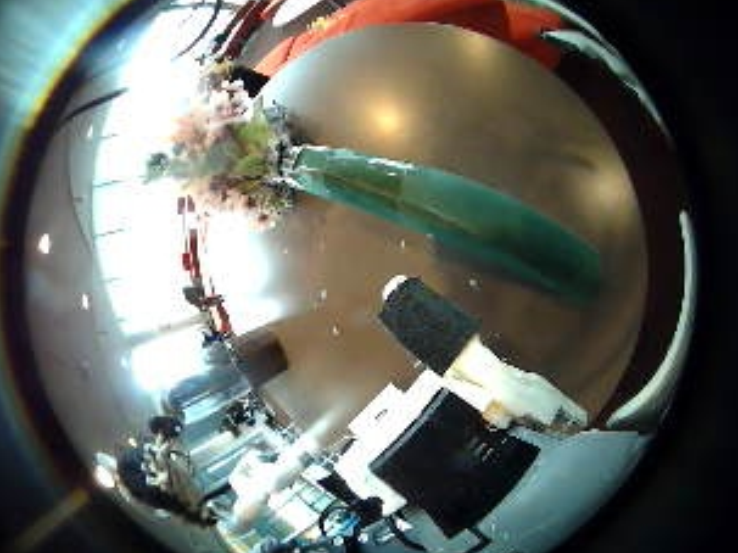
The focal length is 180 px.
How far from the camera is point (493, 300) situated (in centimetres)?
12.3

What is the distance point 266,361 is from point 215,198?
30.1 centimetres

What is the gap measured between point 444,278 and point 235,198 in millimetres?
241

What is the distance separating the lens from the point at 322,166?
10.5 cm

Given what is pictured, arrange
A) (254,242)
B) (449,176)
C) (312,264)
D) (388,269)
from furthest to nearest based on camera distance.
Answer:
(254,242), (312,264), (388,269), (449,176)

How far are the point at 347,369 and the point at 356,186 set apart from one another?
228mm

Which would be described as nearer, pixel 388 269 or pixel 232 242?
pixel 388 269

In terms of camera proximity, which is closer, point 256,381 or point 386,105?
point 386,105

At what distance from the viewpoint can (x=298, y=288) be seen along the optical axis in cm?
25.2

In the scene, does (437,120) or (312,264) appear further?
(312,264)

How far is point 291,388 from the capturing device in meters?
0.383

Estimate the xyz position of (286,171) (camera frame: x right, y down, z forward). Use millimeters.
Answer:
(-64, -81, 122)

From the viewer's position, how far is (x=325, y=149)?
10.6 cm

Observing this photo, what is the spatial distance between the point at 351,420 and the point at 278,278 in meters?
0.275

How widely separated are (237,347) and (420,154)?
15.89 inches

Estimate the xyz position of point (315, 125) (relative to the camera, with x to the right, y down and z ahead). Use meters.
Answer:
(-0.060, -0.174, 0.167)

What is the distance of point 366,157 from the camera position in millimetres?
98

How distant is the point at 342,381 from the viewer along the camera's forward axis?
0.828ft

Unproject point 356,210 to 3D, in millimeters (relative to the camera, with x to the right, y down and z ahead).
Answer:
(-11, -63, 169)

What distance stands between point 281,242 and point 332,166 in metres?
0.183

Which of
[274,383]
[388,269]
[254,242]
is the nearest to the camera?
[388,269]

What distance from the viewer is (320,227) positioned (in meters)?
0.201

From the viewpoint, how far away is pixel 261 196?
0.183 m
